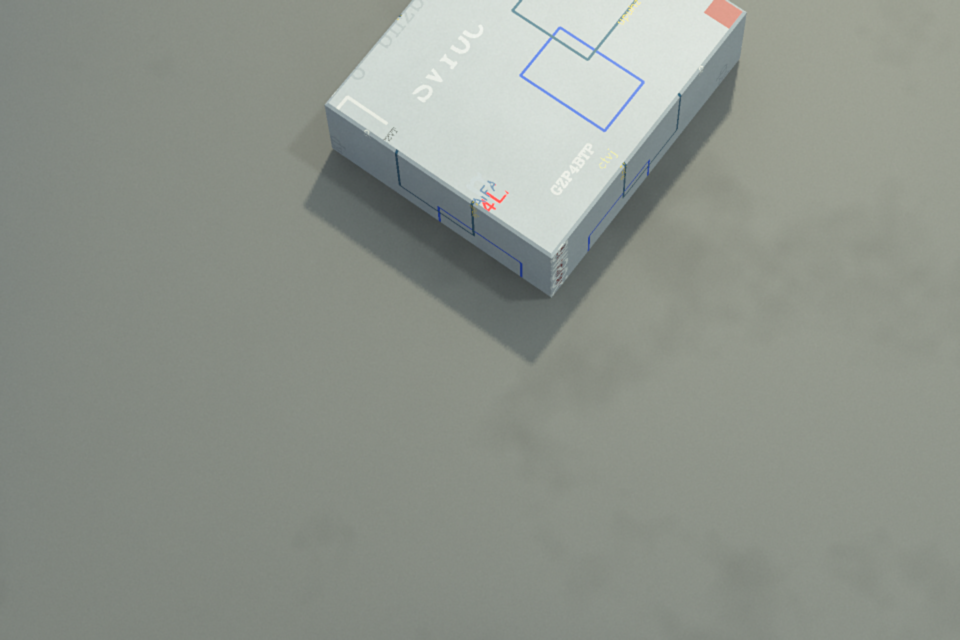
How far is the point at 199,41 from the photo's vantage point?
736mm

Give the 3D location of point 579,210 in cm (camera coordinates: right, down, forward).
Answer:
(2.5, -2.8, 68.5)

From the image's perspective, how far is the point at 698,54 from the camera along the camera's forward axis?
0.700 metres

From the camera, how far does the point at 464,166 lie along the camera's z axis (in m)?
0.690

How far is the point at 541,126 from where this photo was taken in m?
0.693

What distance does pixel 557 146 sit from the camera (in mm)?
691

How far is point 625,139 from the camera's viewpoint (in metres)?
0.691

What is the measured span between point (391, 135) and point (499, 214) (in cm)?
3.5

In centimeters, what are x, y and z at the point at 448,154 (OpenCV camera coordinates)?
(-0.8, -4.2, 69.1)

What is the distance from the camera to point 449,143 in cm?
69.2

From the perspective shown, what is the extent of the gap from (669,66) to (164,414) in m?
0.158

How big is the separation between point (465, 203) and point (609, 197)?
37mm

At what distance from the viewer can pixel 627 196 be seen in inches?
28.03

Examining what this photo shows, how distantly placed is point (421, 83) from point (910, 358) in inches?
5.68

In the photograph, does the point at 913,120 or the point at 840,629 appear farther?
the point at 913,120
